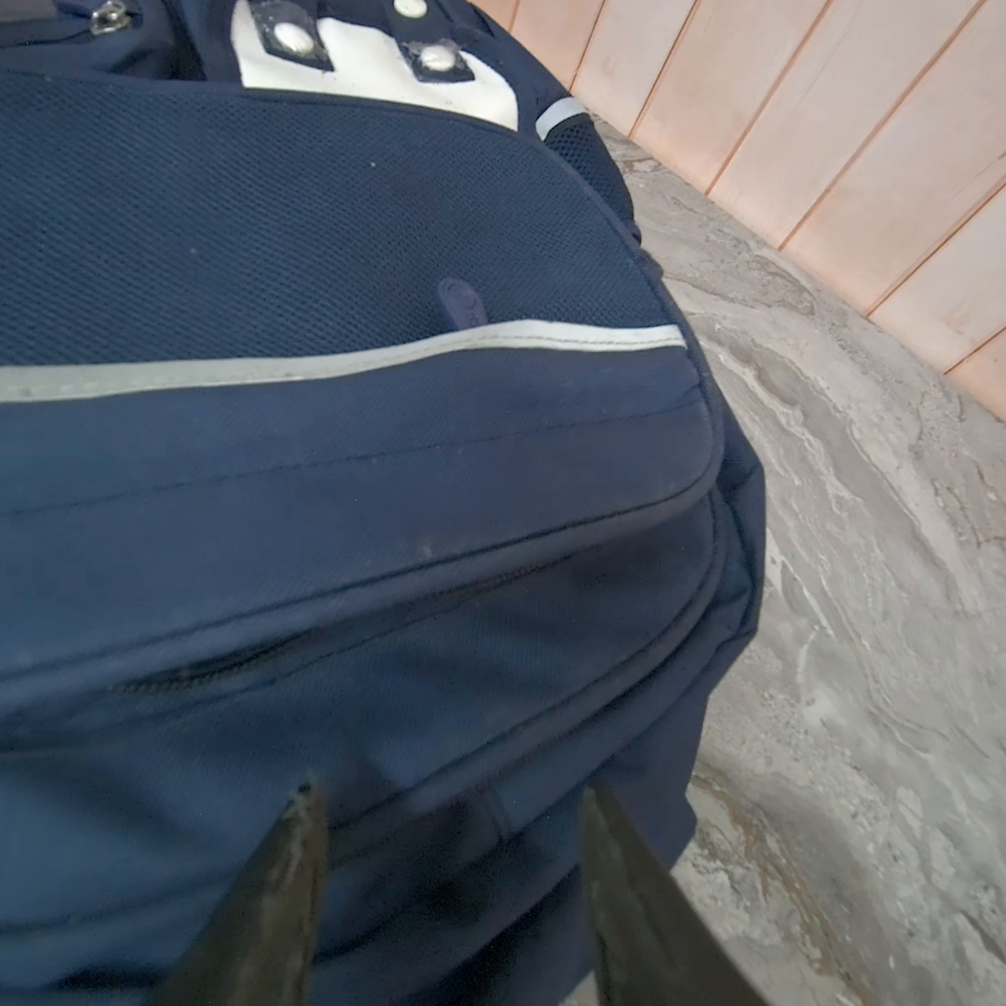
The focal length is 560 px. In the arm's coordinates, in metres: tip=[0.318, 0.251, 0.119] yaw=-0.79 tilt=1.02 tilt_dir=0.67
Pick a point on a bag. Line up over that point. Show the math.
Bag: at (222, 466)
Spot straight below the gripper: (426, 818)
Gap right in the picture ≈ -0.045 m
Gap up in the picture ≈ 0.054 m
Picture right, in the arm's axes = (cos(yaw), sin(yaw)) = (cos(-0.79), sin(-0.79)) = (0.704, -0.710)
Picture up, in the arm's axes = (-sin(yaw), cos(yaw)) = (0.710, 0.704)
Move = gap right * picture right + gap up * picture up = -0.045 * (0.704, -0.710) + 0.054 * (0.710, 0.704) = (0.007, 0.070) m
New position = tip + move = (0.318, 0.251) + (0.007, 0.070) = (0.325, 0.321) m
Distance to move = sqrt(0.007^2 + 0.070^2) = 0.070 m
Lined up already (within 0.02 m)? 0.070 >= 0.02, so no
